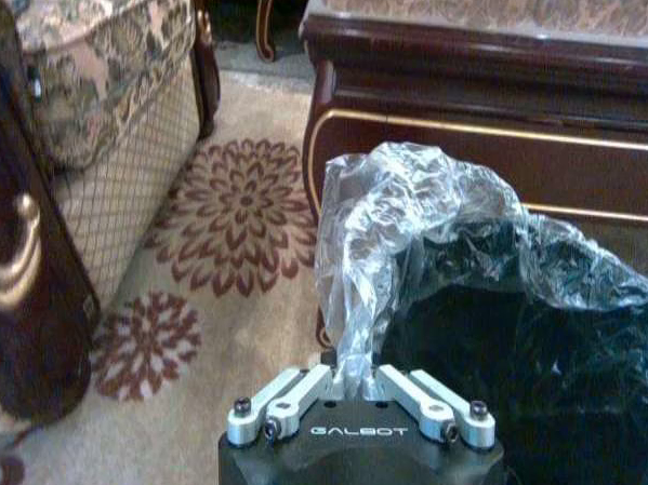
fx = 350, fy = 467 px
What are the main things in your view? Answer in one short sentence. I can see my gripper, clear plastic over a black container, a carpet, an upholstered seat and dark wooden furniture with gold trim.
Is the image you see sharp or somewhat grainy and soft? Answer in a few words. Somewhat grainy and soft.
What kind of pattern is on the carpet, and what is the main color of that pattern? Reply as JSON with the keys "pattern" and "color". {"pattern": "floral", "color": "reddish-brown"}
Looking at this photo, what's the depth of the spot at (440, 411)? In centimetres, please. 12.8cm.
